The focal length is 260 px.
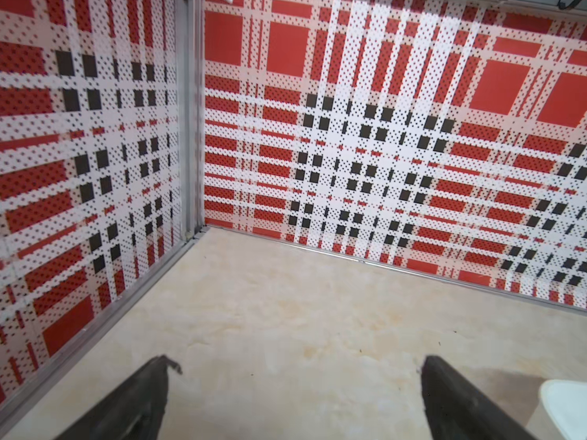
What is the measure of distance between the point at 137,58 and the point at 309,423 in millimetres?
473

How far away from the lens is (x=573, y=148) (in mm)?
463

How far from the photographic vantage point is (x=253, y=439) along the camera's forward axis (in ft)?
0.809

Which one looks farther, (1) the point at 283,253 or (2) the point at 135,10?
(1) the point at 283,253

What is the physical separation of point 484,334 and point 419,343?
125 millimetres

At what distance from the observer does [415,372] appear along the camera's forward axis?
33.8 cm

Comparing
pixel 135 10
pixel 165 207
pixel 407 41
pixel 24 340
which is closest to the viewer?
pixel 24 340

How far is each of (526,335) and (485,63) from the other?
1.379ft

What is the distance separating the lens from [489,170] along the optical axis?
1.632 ft

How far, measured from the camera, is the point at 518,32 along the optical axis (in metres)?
0.408

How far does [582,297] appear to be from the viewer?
1.850 feet

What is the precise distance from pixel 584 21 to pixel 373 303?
49.7 cm

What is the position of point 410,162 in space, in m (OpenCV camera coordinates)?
(0.225, -0.103, 0.507)

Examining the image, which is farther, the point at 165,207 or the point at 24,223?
the point at 165,207

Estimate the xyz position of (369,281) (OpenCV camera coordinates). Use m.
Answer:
(0.142, 0.107, 0.494)

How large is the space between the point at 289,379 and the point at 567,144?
1.926ft

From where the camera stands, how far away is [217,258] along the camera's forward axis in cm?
48.2

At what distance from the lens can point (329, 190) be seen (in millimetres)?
551

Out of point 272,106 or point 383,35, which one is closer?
point 383,35

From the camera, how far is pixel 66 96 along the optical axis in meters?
0.280

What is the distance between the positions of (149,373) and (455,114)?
55.0 cm

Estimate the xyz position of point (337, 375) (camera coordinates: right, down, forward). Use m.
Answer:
(0.054, 0.175, 0.318)

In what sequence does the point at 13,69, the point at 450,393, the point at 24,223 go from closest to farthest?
the point at 450,393, the point at 13,69, the point at 24,223
